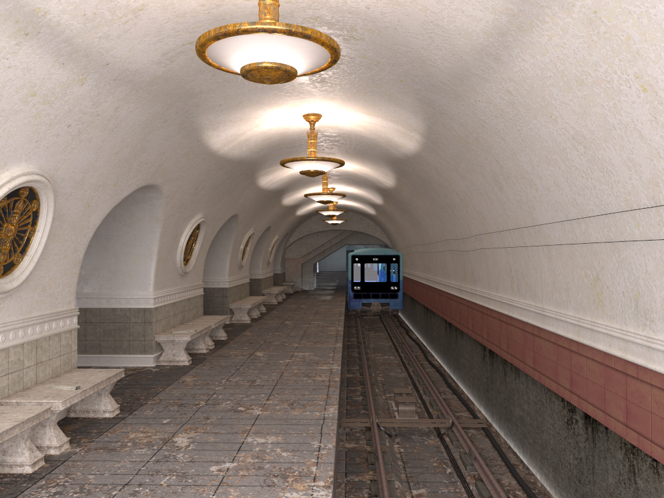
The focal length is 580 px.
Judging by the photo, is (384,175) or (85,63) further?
(384,175)

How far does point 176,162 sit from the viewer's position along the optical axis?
8262mm

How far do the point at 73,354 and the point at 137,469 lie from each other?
7.88 feet

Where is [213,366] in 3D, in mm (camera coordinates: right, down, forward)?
(-1963, 1952, 9536)

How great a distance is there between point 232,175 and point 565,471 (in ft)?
24.9

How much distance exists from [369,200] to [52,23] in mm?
16202

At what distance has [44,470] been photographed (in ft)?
16.2

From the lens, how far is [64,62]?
4.56 m

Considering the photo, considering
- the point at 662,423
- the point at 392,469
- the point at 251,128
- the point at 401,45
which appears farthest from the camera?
the point at 251,128

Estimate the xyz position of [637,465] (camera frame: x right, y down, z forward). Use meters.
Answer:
(2.56, 1.82, 4.82)

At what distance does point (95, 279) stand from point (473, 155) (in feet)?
21.2

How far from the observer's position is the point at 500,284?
8.71 meters

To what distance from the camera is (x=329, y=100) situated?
7.99 meters

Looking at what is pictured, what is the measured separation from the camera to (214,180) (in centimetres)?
1050

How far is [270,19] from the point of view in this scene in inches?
156

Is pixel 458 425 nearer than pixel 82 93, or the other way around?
pixel 82 93

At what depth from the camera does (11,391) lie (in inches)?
219

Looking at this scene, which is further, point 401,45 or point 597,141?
point 401,45

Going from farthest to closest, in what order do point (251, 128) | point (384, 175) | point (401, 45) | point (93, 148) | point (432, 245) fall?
point (432, 245) > point (384, 175) > point (251, 128) > point (93, 148) > point (401, 45)

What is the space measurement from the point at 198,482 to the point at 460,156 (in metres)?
5.24

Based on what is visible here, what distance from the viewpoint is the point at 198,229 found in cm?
1152

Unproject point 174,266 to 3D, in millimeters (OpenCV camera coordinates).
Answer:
(-2923, 319, 10689)

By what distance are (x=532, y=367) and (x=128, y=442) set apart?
15.8 feet
